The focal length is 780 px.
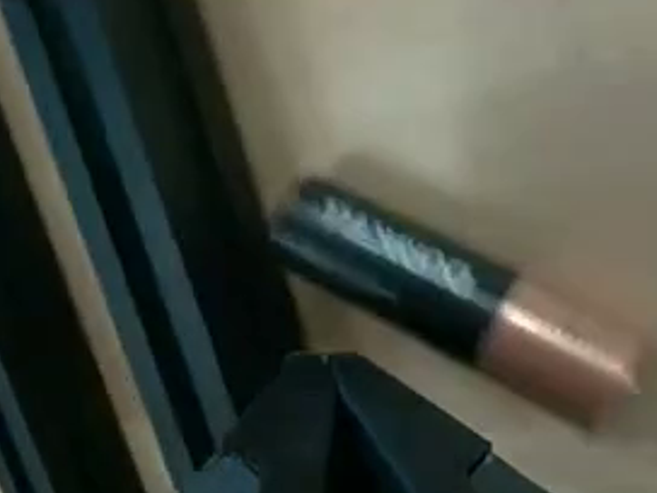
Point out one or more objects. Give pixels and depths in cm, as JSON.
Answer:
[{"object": "black frame rail", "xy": [68, 177], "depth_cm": 12.3}]

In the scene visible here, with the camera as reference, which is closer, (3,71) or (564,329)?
(564,329)

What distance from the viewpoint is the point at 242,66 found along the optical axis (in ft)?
0.389

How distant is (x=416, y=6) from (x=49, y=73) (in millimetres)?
57

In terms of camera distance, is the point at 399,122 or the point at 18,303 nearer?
the point at 399,122

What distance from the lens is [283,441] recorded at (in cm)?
7.6

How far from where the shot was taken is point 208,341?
0.115 m

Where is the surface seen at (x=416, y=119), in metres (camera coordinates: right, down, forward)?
(0.012, -0.017, 0.107)

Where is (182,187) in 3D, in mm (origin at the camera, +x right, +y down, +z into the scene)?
(-22, -9, 116)

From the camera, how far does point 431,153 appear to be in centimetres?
10.7

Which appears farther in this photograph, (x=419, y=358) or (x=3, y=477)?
(x=3, y=477)

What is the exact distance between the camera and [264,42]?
11.5 centimetres

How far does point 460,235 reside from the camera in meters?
0.109

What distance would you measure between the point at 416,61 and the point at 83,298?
0.088 m

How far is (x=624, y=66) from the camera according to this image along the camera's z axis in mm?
92

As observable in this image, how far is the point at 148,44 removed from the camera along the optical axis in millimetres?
115

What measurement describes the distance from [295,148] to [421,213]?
0.022 metres

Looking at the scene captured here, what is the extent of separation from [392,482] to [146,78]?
6.9cm
